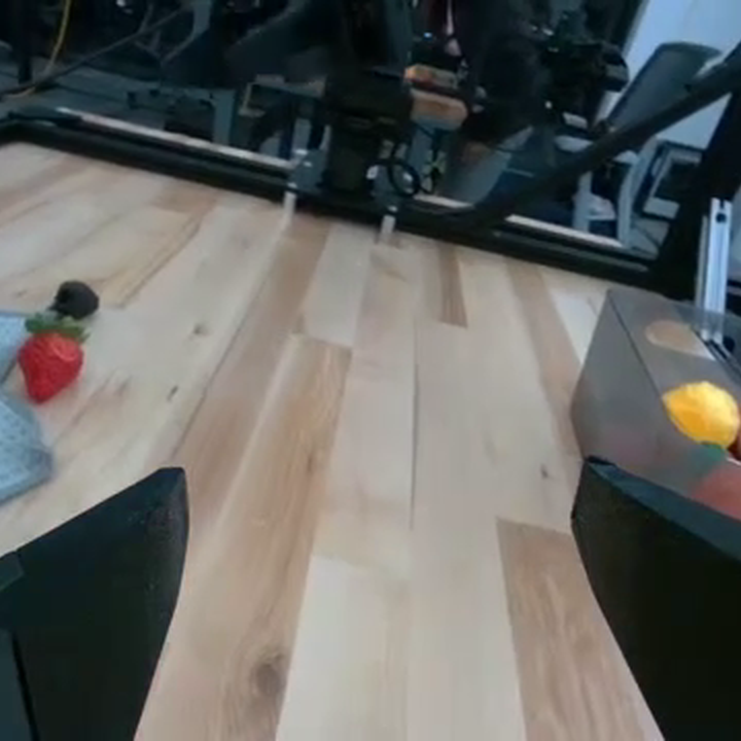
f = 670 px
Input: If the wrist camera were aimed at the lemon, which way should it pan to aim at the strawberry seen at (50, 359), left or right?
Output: left
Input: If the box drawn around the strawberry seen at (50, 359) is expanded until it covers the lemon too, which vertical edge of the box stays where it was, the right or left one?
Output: left
